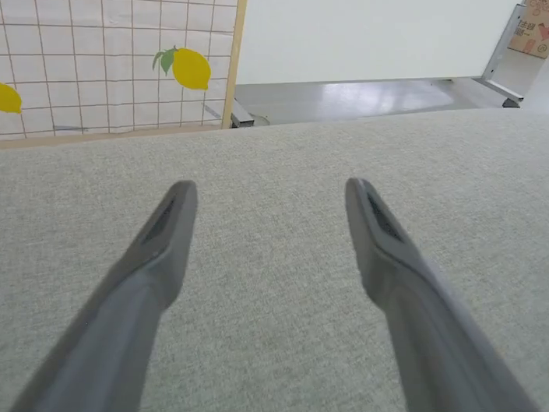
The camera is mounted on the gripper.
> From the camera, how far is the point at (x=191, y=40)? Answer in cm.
about 69.1 cm
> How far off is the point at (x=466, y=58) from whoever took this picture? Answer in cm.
about 137.9 cm
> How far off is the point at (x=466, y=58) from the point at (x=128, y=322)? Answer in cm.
about 160.5 cm
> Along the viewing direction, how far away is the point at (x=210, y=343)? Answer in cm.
about 15.0 cm
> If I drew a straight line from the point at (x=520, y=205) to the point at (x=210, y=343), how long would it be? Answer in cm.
about 24.1 cm
